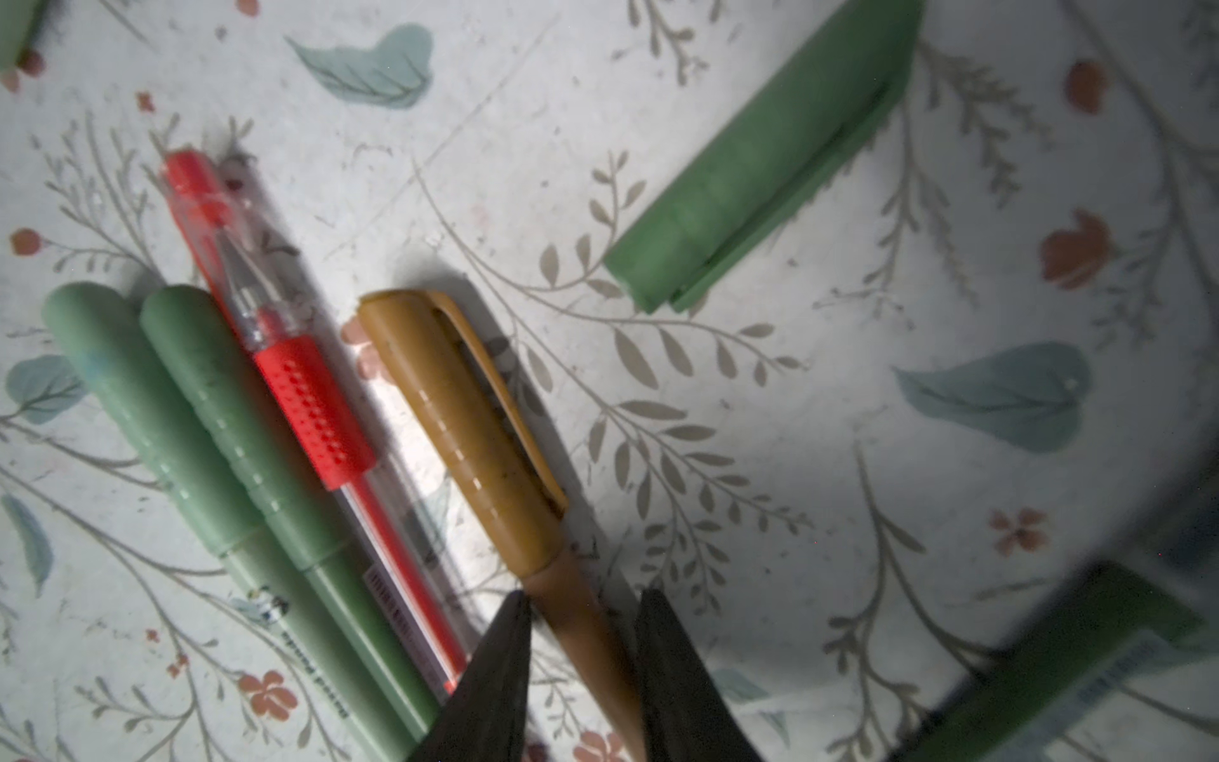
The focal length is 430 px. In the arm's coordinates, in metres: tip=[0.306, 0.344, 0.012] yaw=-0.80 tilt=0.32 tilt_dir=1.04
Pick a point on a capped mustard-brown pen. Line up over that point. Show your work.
Capped mustard-brown pen: at (461, 407)
Where the gripper would land: (592, 617)
Gap right in the image ≈ -0.025 m
Gap up in the image ≈ 0.046 m
Image right, in the arm's axes = (cos(yaw), sin(yaw)) = (cos(-0.80), sin(-0.80)) = (0.697, -0.717)
Image up, in the arm's axes = (-sin(yaw), cos(yaw)) = (0.717, 0.697)
Move = gap right × image right + gap up × image up = -0.025 × (0.697, -0.717) + 0.046 × (0.717, 0.697) = (0.016, 0.050) m
Goal = tip + move = (0.306, 0.344) + (0.016, 0.050) = (0.322, 0.394) m
Length of the move = √(0.016² + 0.050²) = 0.052 m
Lined up before the move (within 0.02 m)? 0.052 ≥ 0.02, so no
